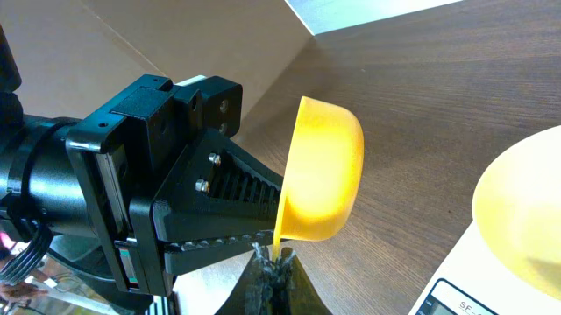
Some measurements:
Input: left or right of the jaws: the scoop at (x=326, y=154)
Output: Right.
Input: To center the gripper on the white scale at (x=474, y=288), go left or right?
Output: Right.
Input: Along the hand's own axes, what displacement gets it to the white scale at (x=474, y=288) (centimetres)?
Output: Right 15.0 centimetres, down 11.0 centimetres, forward 8.4 centimetres.
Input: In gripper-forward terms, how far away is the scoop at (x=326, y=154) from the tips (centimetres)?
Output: 2.4 centimetres.
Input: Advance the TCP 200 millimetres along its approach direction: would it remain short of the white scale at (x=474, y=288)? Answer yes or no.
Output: No.
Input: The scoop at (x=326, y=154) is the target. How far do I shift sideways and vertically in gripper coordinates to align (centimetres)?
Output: Right 1.8 centimetres, up 2.8 centimetres.
